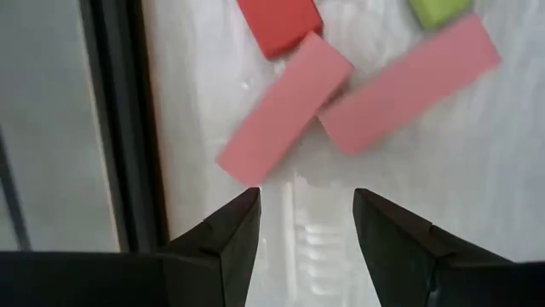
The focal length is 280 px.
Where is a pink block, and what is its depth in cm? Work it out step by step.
Position in the image: (444, 65)
Edge pixels: (395, 62), (424, 109)
Size in the image = sqrt((424 - 395)^2 + (109 - 62)^2) = 55 px
Actual size: about 2.4 cm
Depth = focal length * actual size / size in the image = 280 * 2.4 / 55 = 12.2 cm
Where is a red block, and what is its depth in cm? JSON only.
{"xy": [283, 20], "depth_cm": 12.0}
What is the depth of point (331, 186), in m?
0.15
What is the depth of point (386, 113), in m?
0.12
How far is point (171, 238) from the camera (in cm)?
16.8
